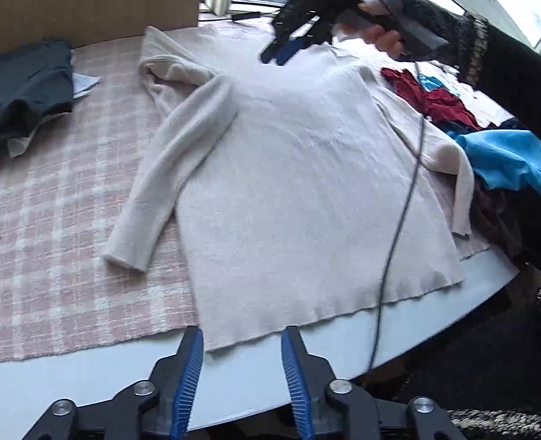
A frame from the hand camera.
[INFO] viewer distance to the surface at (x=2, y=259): 17.4 centimeters
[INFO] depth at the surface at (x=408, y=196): 34.2 centimeters
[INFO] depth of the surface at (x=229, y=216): 25.7 centimeters
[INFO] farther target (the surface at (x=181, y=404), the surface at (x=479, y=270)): the surface at (x=479, y=270)
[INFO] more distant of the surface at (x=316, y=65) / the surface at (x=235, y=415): the surface at (x=316, y=65)
